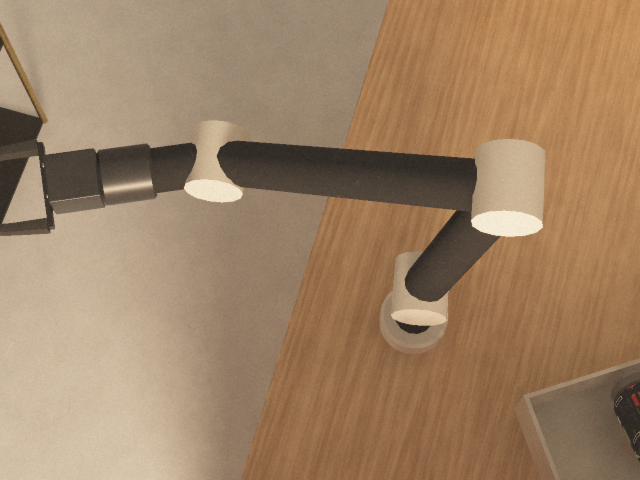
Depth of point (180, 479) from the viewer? 2.16m.
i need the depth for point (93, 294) Around 2.28m.
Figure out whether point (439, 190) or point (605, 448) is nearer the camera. It looks like point (439, 190) is nearer.
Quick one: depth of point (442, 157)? Approximately 1.15m.
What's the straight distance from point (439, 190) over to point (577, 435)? Around 0.51m.
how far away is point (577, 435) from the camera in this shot Roughly 1.50m from the viewpoint.
